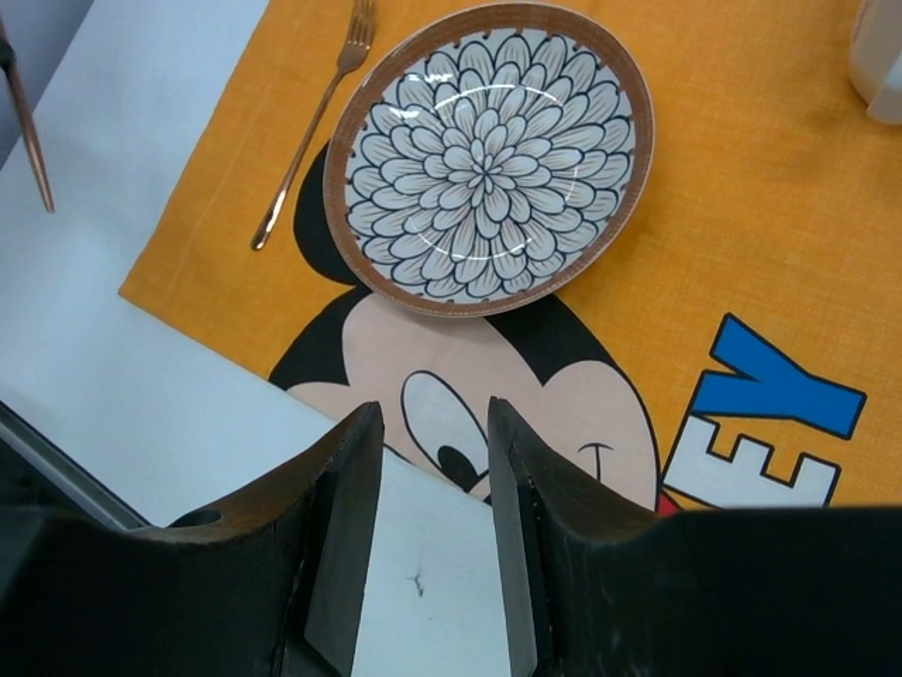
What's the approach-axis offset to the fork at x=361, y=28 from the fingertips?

377 mm

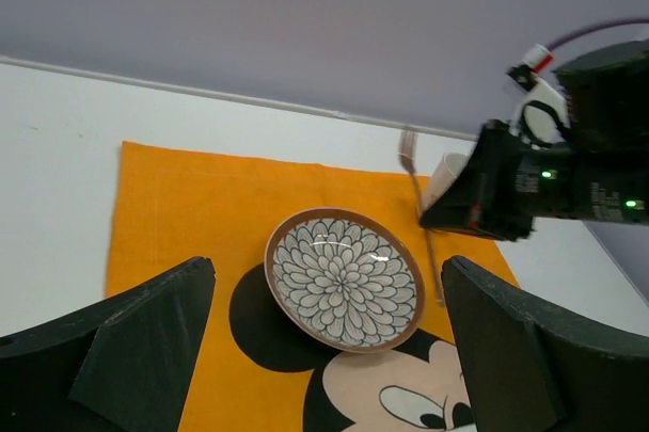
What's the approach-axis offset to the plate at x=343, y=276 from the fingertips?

196 mm

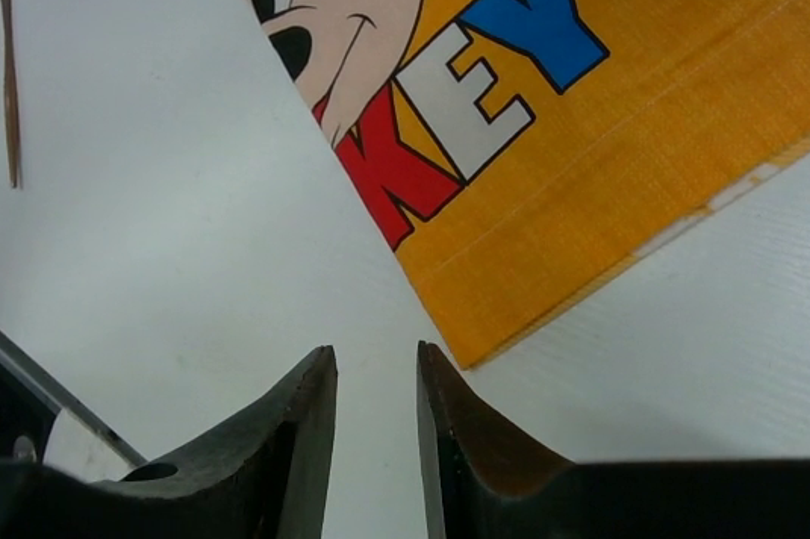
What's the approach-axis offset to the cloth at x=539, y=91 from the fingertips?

151 mm

